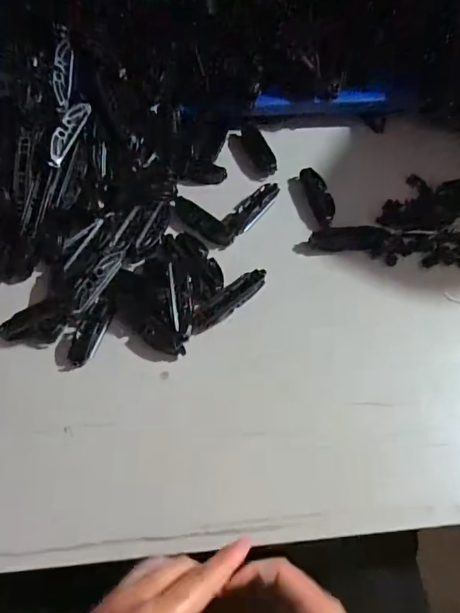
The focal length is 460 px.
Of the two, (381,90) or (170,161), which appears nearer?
(170,161)

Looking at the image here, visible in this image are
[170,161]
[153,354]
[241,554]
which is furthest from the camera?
[170,161]

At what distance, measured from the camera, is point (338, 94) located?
553 millimetres

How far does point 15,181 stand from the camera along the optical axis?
441 millimetres

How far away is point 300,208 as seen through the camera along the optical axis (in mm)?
497

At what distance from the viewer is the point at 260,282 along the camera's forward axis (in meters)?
0.437

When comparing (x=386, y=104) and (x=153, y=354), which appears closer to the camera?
(x=153, y=354)

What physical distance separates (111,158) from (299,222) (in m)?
0.204

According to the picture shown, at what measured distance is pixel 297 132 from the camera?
0.567m

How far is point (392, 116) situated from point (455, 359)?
0.308 meters

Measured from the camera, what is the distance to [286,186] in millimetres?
515

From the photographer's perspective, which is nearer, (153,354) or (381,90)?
(153,354)

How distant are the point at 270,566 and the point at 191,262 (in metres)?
0.262

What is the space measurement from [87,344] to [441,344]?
32.7cm

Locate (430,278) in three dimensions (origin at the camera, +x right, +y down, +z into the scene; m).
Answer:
(0.202, -0.028, 0.467)

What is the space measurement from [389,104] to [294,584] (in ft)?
1.698

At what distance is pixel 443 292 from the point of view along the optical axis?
0.464 m

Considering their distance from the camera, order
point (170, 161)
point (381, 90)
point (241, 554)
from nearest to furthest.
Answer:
point (241, 554) → point (170, 161) → point (381, 90)

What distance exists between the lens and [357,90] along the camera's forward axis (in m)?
0.552

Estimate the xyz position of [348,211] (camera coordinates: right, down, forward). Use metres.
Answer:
(0.126, -0.101, 0.495)

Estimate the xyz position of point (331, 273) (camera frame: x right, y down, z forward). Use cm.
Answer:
(10.2, -3.3, 46.6)

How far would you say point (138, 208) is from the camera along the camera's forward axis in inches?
18.40

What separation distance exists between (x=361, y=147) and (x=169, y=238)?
0.897ft
